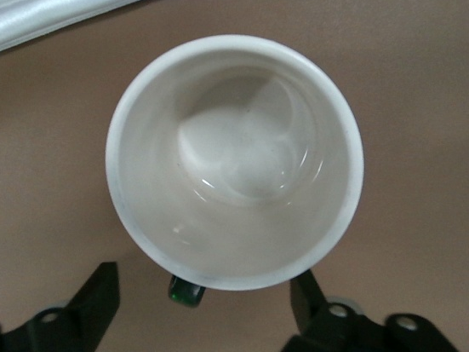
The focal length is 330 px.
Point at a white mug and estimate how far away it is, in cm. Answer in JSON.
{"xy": [233, 161], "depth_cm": 19.3}
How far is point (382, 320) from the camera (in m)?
0.211
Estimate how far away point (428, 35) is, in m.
0.181
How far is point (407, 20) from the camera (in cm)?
18.1
